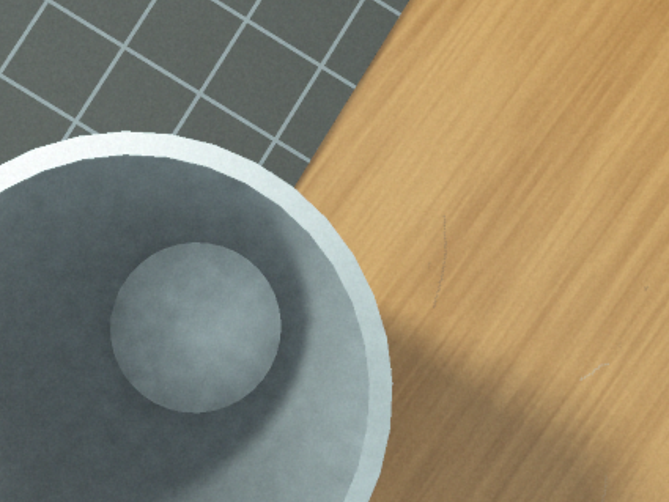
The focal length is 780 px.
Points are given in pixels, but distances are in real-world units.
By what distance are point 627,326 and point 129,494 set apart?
0.431ft

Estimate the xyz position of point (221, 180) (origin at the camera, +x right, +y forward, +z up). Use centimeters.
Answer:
(-1.6, 10.6, 1.0)

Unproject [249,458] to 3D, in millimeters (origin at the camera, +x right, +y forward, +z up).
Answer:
(-16, 150, -39)

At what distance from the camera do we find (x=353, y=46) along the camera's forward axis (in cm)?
19.8

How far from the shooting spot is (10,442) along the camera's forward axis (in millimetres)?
127

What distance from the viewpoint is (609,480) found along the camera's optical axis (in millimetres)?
204

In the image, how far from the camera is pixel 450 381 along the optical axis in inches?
7.91

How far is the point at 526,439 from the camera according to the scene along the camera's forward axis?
0.202 m

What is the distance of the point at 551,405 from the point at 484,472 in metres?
0.024

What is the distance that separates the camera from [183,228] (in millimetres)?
167

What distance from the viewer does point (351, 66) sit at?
198mm

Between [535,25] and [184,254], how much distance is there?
0.108 metres

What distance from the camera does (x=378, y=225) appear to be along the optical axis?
0.199m
